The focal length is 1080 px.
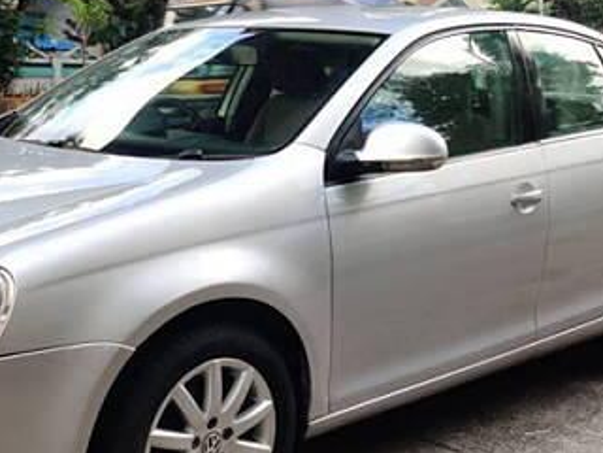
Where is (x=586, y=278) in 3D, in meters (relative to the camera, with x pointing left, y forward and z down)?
(-1.09, 4.26, 0.20)

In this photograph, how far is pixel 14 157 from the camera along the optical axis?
135 inches

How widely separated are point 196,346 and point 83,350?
1.11 ft

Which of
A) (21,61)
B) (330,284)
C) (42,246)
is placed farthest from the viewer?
(21,61)

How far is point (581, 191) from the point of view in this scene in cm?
415

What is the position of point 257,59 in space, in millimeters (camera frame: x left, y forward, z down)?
(155, 3774, -582)

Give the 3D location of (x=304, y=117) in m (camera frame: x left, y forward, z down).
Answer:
(-0.01, 3.39, -0.34)

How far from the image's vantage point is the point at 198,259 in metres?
2.85

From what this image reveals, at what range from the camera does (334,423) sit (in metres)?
3.35

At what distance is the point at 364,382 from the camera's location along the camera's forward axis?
3.40 meters

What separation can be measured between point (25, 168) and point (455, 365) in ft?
5.18

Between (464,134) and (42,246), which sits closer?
(42,246)

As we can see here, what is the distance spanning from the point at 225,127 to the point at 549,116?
135 centimetres

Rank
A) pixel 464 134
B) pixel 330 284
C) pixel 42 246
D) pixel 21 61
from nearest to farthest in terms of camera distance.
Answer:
pixel 42 246, pixel 330 284, pixel 464 134, pixel 21 61

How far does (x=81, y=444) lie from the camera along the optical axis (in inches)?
104

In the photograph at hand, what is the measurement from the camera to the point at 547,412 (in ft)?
14.3

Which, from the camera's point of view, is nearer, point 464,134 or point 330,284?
point 330,284

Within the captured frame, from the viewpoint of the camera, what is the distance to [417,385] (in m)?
3.60

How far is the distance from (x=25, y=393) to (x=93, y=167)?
35.1 inches

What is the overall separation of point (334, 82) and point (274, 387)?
1040mm

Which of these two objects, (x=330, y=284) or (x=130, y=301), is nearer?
(x=130, y=301)

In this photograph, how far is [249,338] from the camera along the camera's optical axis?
297 centimetres

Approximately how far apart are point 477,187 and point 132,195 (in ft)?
4.34
